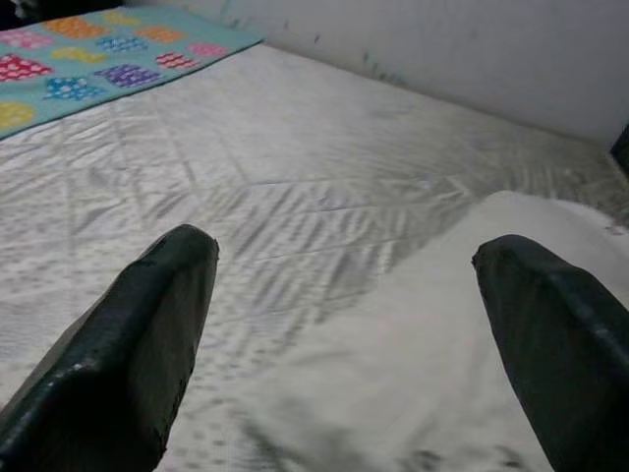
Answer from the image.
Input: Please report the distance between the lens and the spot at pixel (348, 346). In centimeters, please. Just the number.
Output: 38
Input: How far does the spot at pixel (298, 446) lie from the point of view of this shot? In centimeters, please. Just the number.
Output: 35
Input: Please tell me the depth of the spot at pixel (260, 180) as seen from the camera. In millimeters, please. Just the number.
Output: 777
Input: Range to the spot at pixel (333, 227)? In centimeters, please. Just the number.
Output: 71
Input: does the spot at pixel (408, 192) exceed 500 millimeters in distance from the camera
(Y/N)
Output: Y
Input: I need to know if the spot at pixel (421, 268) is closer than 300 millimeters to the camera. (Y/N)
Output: N
